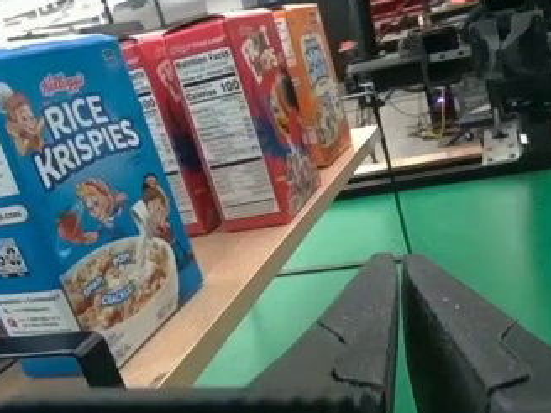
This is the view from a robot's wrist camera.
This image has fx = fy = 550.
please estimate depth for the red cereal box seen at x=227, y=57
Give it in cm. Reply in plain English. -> The red cereal box seen at x=227, y=57 appears at a camera distance of 28.9 cm.
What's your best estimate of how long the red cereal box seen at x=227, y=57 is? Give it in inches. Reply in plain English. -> The real-world length of the red cereal box seen at x=227, y=57 comes to approximately 4.7 in.
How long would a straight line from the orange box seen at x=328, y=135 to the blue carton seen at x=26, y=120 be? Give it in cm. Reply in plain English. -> The distance of the orange box seen at x=328, y=135 from the blue carton seen at x=26, y=120 is about 26.5 cm.
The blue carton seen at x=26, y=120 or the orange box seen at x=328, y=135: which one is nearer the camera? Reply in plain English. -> Looking at the blue carton seen at x=26, y=120 and the orange box seen at x=328, y=135, the camera sits closer to the blue carton.
